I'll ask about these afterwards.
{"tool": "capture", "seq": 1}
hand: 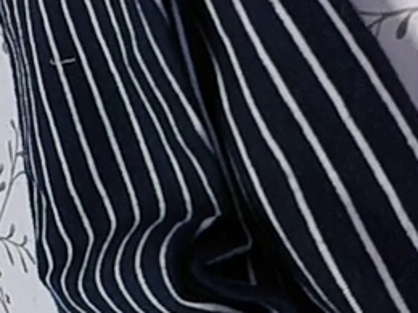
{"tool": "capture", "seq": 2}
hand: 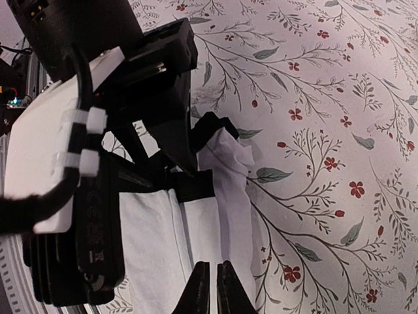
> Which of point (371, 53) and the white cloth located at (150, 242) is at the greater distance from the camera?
Point (371, 53)
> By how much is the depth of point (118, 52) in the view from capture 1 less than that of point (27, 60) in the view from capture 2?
19.3 cm
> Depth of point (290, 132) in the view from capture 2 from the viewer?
19.9 cm
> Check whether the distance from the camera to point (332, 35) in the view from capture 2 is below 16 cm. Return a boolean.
False
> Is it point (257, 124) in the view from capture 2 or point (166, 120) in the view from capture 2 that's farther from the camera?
Point (257, 124) in the view from capture 2
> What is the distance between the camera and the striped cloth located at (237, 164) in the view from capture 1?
10.1 cm
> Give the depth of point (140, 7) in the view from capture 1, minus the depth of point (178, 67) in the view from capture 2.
2.9 cm
